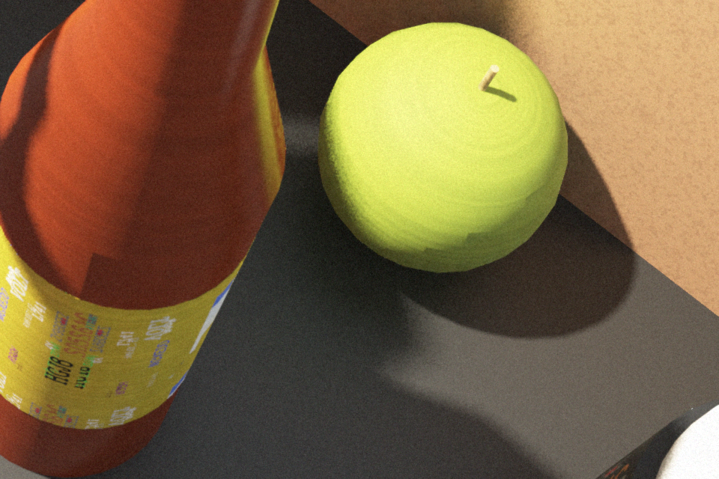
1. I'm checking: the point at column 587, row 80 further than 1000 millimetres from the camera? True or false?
false
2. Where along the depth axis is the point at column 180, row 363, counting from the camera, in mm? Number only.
373
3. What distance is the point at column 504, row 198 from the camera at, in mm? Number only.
437
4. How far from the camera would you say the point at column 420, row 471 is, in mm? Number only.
455
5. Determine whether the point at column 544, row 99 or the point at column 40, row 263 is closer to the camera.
point at column 40, row 263
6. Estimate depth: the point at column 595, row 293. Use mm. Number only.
501
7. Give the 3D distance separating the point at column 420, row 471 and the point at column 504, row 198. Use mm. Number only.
86
